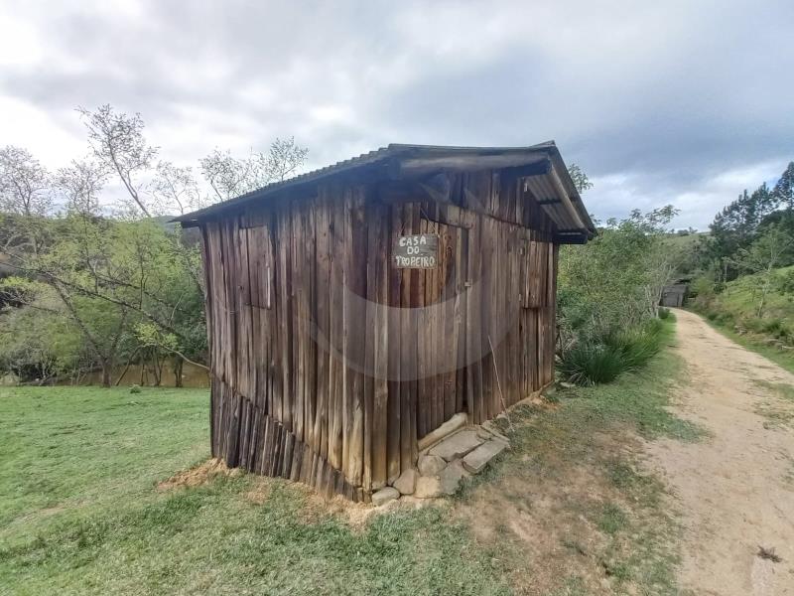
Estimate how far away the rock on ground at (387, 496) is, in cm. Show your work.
Edge pixels: (371, 502), (397, 490)
Real size ≈ 28.3 cm
Size in the image = sqrt((397 - 371)^2 + (502 - 490)^2) = 29 px
Focal length ≈ 340 px
Distance from the camera = focal length * real size / size in the image = 340 * 28.3 / 29 = 331.8 cm
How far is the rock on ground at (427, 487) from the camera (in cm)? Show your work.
Edge pixels: (414, 491), (440, 491)
Real size ≈ 26.1 cm
Size in the image = 440 - 414 = 26 px
Distance from the camera = focal length * real size / size in the image = 340 * 26.1 / 26 = 341.3 cm
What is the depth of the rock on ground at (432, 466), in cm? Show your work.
Edge pixels: (417, 465), (446, 465)
Real size ≈ 29.7 cm
Size in the image = 446 - 417 = 29 px
Distance from the camera = focal length * real size / size in the image = 340 * 29.7 / 29 = 348.2 cm
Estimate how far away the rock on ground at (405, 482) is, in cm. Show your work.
Edge pixels: (407, 469), (407, 495)
Real size ≈ 26.1 cm
Size in the image = 495 - 469 = 26 px
Distance from the camera = focal length * real size / size in the image = 340 * 26.1 / 26 = 341.3 cm
